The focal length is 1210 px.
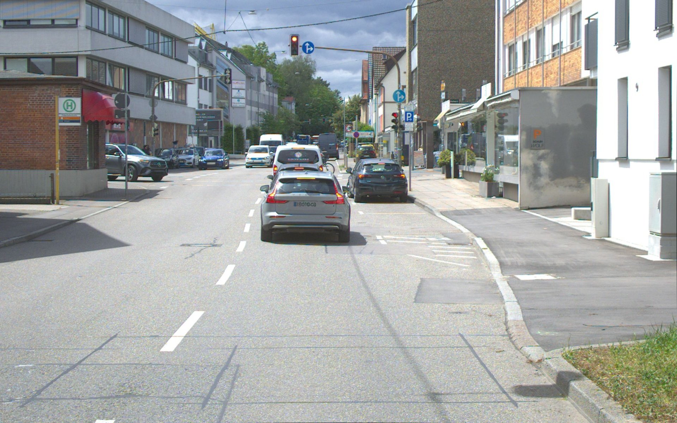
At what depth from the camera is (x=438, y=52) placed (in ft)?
235

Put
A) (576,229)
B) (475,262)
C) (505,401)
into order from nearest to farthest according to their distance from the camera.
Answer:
1. (505,401)
2. (475,262)
3. (576,229)

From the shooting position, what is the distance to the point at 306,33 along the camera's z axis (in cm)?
5413

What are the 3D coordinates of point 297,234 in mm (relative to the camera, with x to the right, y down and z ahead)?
(-784, 542, 24349)

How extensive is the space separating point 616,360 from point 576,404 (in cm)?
153

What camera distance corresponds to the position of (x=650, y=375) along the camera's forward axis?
859cm

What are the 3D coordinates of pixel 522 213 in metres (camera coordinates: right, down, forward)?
(5.13, 0.18, 33.20)

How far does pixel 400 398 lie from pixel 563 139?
26.4 metres

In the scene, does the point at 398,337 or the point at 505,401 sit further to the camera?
the point at 398,337

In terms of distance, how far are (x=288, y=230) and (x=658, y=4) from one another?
8.28 meters

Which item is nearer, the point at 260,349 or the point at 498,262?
the point at 260,349

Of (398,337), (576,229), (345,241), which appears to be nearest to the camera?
(398,337)

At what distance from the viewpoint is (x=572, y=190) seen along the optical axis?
3403 centimetres

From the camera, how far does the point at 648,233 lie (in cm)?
2231

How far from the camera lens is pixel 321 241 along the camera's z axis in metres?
25.8

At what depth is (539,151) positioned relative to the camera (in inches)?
1339

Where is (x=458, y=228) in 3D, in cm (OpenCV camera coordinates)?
(305, 52, 3018)

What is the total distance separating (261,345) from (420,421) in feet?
11.2

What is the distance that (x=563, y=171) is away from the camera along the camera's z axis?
112ft

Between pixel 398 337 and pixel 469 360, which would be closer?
pixel 469 360

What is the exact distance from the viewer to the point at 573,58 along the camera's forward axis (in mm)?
41351

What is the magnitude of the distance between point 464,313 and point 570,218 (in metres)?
18.1

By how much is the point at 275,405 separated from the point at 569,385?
210 centimetres
